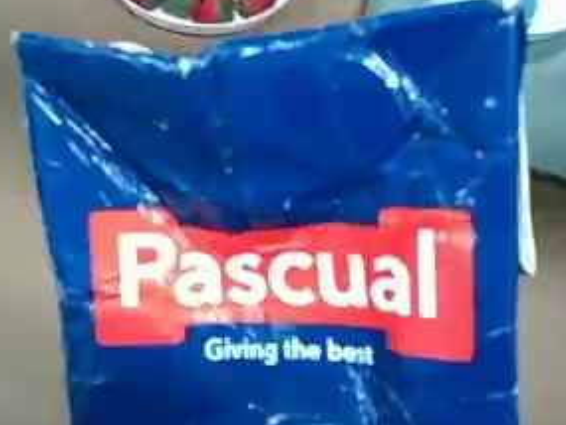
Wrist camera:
(1) I need to know: is the blue milk carton at (298,320) over 7 centimetres from the camera? (Y/N)
Solution: Y
(2) Distance of pixel (80,181) from the lens?
Solution: 10.3 centimetres
(3) Which is at less depth: pixel (80,110) or pixel (537,376)?
Solution: Pixel (80,110)
(4) Calculate the distance from pixel (386,390) to the blue milk carton at (298,320).
Solution: 1.4 centimetres
(5) Can you tell how far pixel (223,126) is from the camera?
Solution: 9.8 centimetres
(6) In three-dimensional space, how far apart are pixel (537,376) and pixel (390,390)?
Solution: 49.7 centimetres
(7) Along the viewing direction, how far away is pixel (314,368)?
Solution: 10.0 centimetres
